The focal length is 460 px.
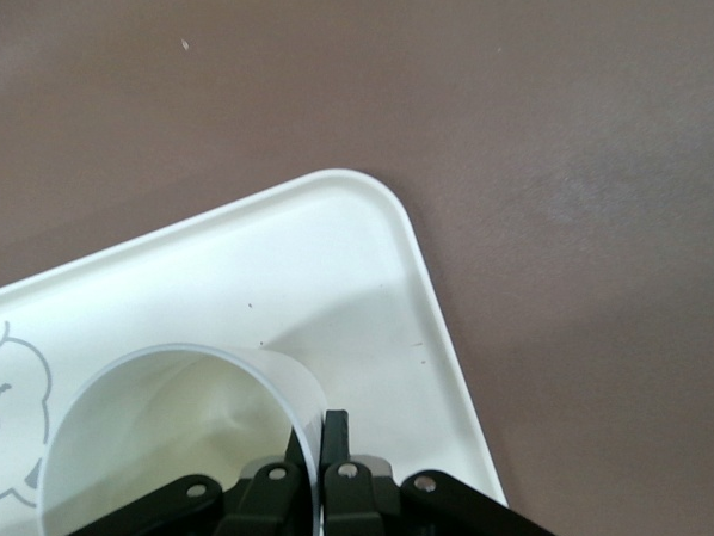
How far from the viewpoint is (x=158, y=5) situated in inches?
8.61

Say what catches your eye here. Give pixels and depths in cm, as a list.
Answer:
- cup (172, 426): 17.1 cm
- tray (327, 253): 20.7 cm

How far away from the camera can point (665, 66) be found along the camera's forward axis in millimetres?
199

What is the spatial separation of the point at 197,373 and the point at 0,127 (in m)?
0.166

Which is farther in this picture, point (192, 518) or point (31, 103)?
point (31, 103)

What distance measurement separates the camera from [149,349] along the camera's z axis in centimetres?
13.3

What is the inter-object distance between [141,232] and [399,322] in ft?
0.423

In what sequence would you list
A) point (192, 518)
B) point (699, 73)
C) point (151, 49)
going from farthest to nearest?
point (151, 49), point (699, 73), point (192, 518)

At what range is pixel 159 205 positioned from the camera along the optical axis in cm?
21.8

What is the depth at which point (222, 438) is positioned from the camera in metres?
0.187

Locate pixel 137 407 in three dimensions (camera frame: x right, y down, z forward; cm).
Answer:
(-7.4, 4.7, 15.4)

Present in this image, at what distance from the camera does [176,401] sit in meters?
0.172

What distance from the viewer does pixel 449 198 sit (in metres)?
0.206

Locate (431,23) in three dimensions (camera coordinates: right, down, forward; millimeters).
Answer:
(34, -111, 208)

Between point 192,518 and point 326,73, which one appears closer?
point 192,518

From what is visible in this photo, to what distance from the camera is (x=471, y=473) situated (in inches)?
7.93

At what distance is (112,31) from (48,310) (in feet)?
0.457

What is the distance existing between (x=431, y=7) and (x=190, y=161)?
0.132 meters
